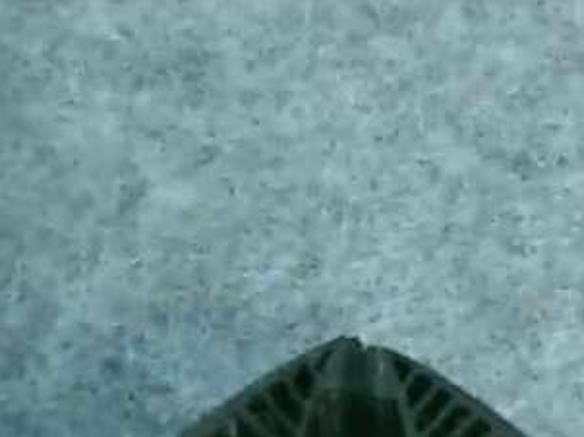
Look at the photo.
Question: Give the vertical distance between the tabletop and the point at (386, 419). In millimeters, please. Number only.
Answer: 38

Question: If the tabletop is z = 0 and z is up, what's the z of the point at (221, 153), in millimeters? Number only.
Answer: 0

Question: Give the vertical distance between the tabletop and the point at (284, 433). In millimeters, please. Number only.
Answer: 42

